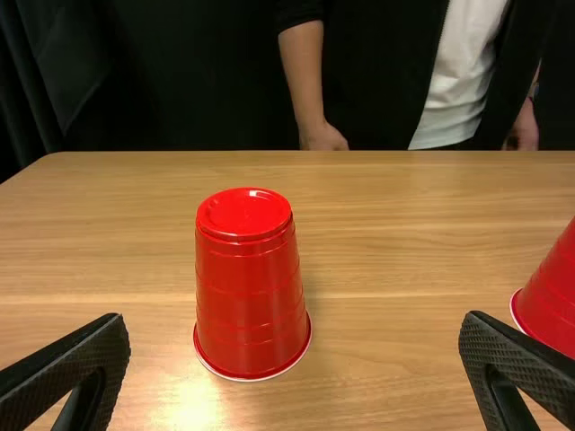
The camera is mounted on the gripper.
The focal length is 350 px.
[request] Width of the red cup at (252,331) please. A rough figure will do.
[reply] 7 cm
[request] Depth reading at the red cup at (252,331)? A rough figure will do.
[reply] 23 cm
